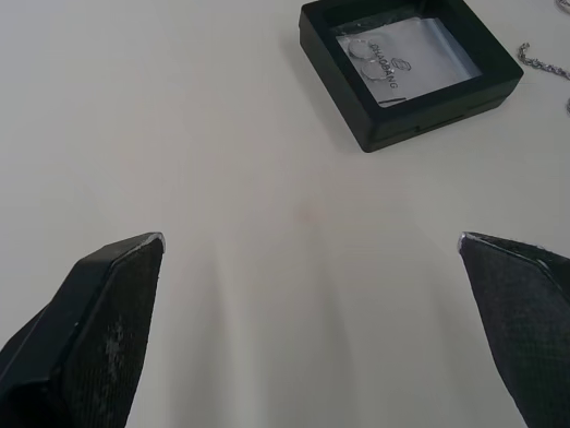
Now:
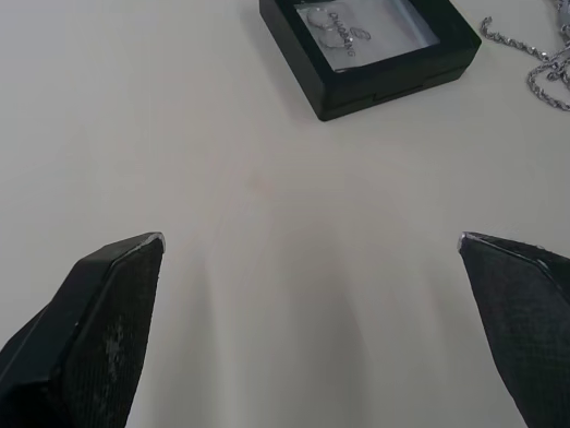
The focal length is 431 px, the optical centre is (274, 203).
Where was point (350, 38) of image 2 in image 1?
[391, 70]
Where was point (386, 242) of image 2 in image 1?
[434, 275]
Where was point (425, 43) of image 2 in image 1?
[467, 75]
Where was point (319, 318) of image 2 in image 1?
[373, 351]
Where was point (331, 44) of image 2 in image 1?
[373, 76]
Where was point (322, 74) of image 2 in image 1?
[368, 109]
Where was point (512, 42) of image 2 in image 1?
[551, 67]
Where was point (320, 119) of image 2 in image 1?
[364, 150]
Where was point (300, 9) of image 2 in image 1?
[341, 41]
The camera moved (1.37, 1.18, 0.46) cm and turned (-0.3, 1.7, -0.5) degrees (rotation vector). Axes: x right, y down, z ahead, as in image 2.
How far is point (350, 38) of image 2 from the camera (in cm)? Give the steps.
In image 1: (391, 70)
Lens distortion: small
Without the rotation = (391, 70) rotated by (0.3, -1.7, 0.5) degrees = (379, 70)
Parallax in y = 70 − 38 = 32 px
Pixels from centre = 70 − 203 = -133 px
Depth = (focal length × move down − pixels from centre × move ahead) / parallax = (431 × 1.18 − (-133) × 0.46) / 32 = (508.58 − (-61.18)) / 32 = 569.76 / 32 = 17.8 cm
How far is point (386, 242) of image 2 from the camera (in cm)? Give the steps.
In image 1: (434, 275)
Lens distortion: small
Without the rotation = (434, 275) rotated by (0.3, -1.7, 0.5) degrees = (419, 273)
Parallax in x = 419 − 386 = 33 px
Pixels from centre = 419 − 274 = 145 px
Depth = (focal length × move right − pixels from centre × move ahead) / parallax = (431 × 1.37 − 145 × 0.46) / 33 = (590.47 − 66.7) / 33 = 523.77 / 33 = 15.9 cm
